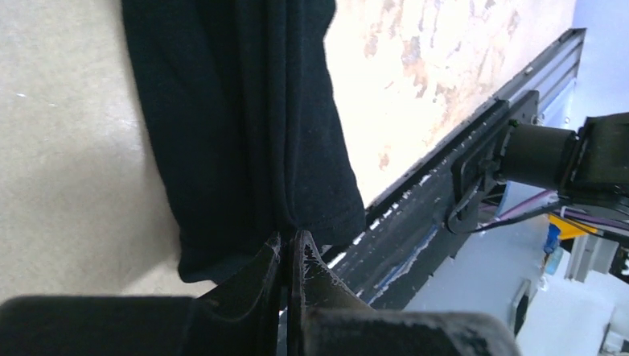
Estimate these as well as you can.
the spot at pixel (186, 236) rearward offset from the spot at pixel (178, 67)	0.8in.
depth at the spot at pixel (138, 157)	5.2in.
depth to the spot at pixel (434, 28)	9.8in.
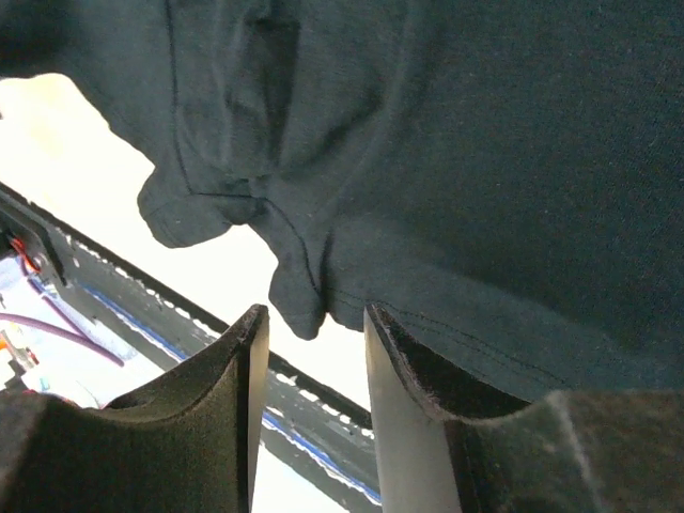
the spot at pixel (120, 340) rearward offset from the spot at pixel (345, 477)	5.9in.
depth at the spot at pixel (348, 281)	7.3in.
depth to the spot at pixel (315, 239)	7.1in.
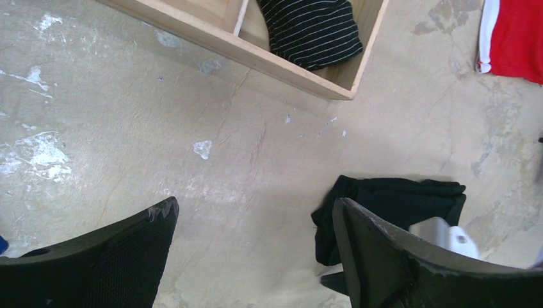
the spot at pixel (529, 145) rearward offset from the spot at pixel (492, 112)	2.7in.
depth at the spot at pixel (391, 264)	3.4in.
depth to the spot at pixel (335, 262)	12.8in.
